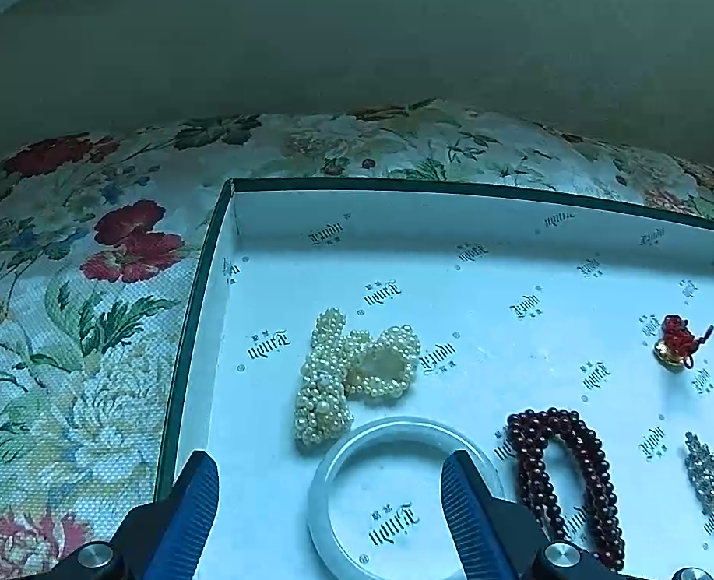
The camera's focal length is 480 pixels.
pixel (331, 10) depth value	15 inches
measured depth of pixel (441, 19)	15 inches
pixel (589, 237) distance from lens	10 inches
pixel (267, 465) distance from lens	6 inches
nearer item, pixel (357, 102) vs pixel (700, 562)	pixel (700, 562)
